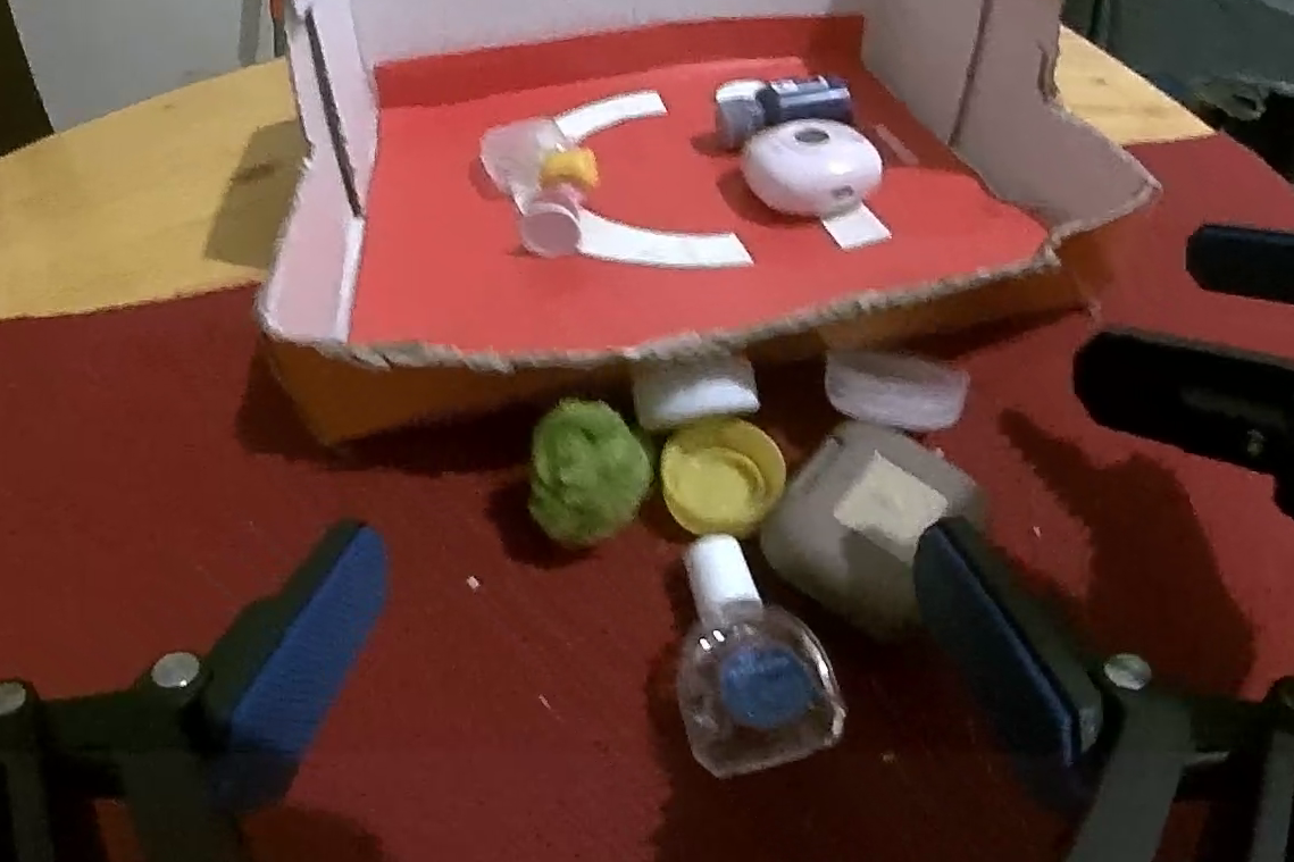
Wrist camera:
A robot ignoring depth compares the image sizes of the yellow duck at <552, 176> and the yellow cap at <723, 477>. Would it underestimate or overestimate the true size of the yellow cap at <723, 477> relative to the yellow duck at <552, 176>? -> overestimate
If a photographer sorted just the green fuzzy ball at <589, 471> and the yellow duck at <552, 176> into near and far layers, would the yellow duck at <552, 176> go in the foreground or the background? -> the background
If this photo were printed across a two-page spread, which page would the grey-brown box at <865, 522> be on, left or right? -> right
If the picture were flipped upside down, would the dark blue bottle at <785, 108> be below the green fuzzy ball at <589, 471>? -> yes
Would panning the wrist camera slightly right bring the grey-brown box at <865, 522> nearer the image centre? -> yes
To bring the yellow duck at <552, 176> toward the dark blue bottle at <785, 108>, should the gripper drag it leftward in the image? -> no
